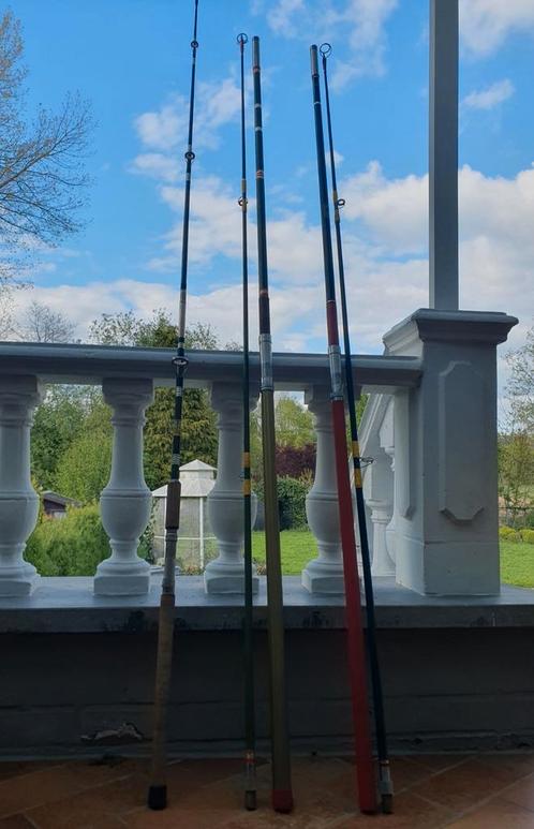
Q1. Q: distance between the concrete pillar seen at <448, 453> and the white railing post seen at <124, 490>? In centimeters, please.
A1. Roughly 79.7 centimeters in a straight line.

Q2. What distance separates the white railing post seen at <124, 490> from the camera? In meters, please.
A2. Its depth is about 2.049 meters.

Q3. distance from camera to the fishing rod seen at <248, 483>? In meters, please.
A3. About 1.925 meters from the camera.

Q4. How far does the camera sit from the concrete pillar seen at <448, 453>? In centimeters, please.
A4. About 209.7 centimeters.

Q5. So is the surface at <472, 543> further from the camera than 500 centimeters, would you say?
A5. No

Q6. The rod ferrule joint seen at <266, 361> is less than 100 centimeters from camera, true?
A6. No

